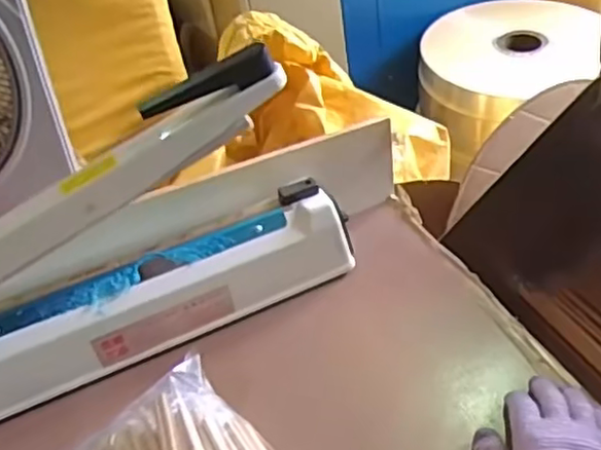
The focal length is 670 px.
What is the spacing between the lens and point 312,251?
0.667m

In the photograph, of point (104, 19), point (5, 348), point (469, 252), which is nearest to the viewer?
point (5, 348)

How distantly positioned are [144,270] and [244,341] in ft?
0.369

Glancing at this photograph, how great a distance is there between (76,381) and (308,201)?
0.271m

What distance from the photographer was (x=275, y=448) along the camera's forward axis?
0.529 metres

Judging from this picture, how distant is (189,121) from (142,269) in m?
0.156

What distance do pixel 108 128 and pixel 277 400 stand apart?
2.148ft

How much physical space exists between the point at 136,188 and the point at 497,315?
34.5 centimetres

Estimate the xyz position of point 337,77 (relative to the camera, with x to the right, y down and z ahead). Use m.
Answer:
(0.064, -0.240, 1.115)

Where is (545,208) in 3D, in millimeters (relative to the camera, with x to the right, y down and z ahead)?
(324, -22, 857)

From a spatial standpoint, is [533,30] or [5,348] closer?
[5,348]

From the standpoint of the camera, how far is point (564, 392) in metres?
0.511

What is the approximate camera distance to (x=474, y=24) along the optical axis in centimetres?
131.3

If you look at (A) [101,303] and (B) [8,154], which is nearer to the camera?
(A) [101,303]

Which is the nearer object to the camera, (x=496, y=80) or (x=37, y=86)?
(x=37, y=86)

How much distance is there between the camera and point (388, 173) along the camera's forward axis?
76.0 centimetres

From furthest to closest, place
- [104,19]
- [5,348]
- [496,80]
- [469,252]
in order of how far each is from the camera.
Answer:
[496,80], [104,19], [469,252], [5,348]

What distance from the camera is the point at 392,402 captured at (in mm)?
569

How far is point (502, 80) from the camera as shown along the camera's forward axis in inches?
49.65

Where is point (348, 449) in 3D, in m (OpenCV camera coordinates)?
(0.040, 0.183, 0.533)

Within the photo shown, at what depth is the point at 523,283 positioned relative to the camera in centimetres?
84.8

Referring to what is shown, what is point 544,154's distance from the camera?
855mm

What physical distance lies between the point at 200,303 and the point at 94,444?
15.4 centimetres
